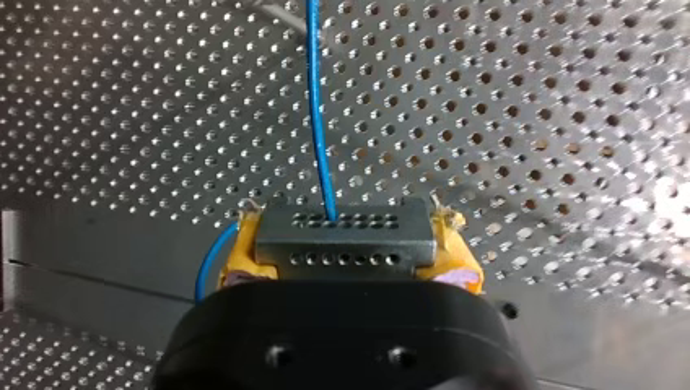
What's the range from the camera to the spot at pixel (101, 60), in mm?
Roughly 402 mm from the viewpoint.
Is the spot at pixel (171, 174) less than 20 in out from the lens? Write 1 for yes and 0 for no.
1
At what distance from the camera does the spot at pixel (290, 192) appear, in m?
About 0.373 m.
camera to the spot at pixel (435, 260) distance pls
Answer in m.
Its depth is about 0.118 m.
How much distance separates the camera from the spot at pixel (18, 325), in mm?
466 mm or so.
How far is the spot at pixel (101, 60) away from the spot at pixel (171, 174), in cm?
~11.0 cm
